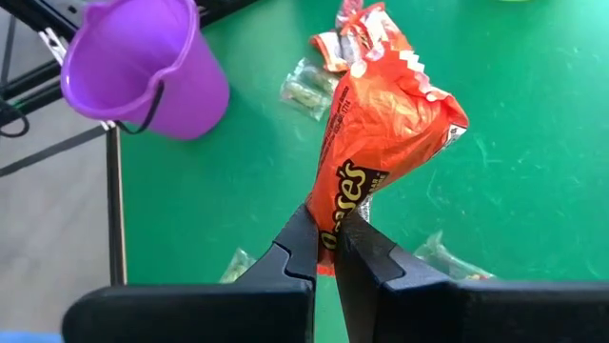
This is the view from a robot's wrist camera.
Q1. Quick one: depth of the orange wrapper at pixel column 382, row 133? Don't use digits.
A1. three inches

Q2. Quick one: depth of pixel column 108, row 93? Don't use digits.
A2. fourteen inches

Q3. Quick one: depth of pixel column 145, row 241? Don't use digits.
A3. sixteen inches

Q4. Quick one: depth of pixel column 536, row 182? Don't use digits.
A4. twelve inches

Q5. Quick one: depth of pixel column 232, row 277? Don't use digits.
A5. fourteen inches

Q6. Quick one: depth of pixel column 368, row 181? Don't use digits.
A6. three inches

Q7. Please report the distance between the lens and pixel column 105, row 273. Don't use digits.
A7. fifty-four inches

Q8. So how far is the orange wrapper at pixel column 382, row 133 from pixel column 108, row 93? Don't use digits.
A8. fifteen inches

